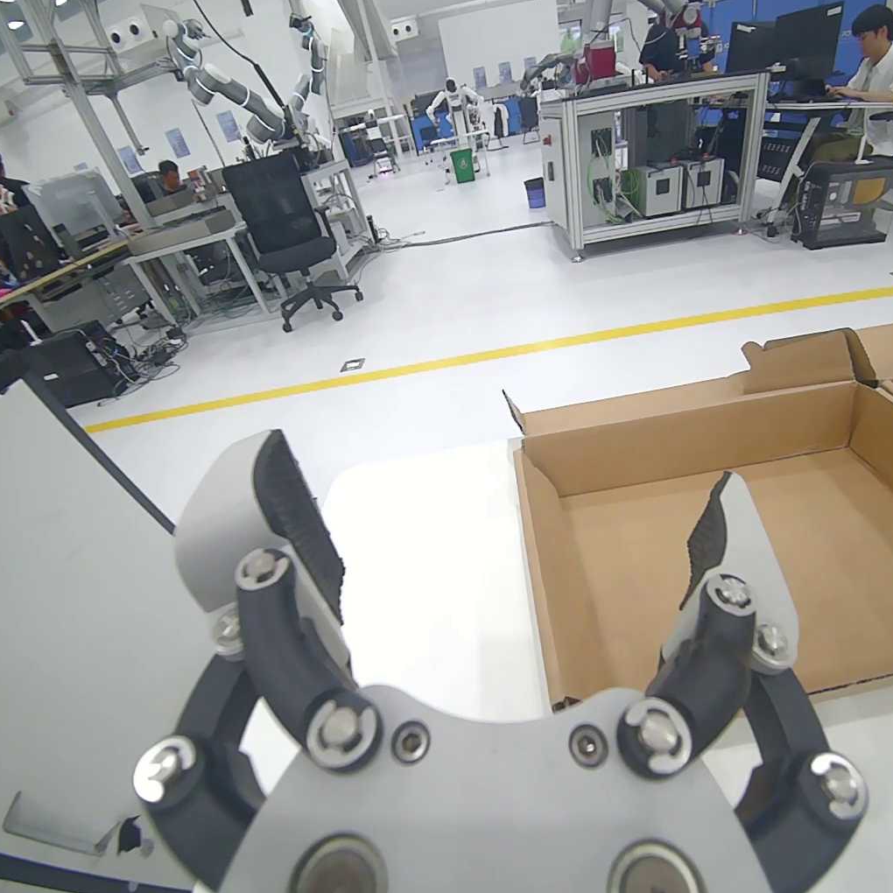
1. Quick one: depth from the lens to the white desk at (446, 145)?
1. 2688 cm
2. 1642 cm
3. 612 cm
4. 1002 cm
3
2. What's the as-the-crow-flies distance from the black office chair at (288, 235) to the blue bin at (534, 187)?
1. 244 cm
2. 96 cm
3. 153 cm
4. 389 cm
1
